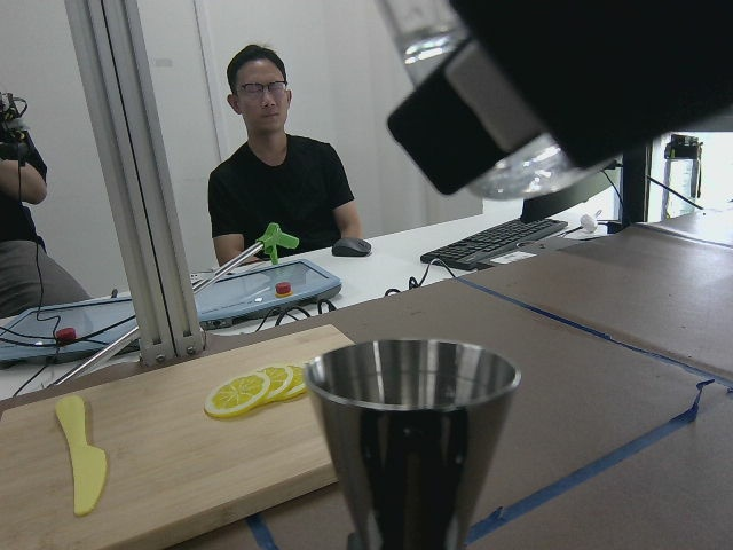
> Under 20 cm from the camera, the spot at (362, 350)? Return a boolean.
true
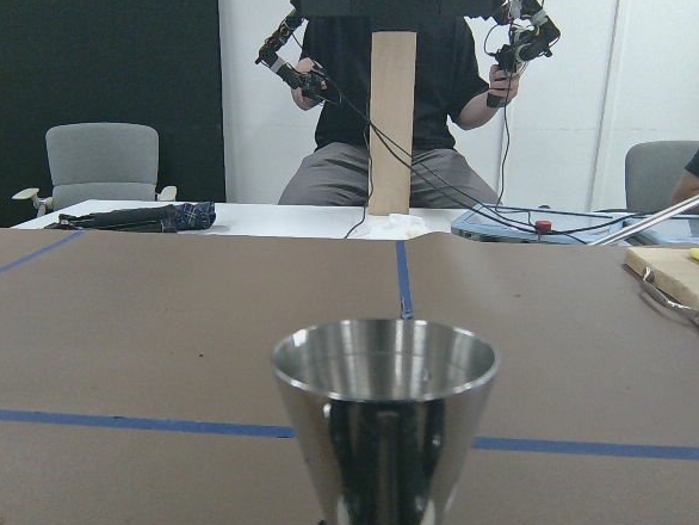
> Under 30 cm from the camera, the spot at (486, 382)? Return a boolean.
true
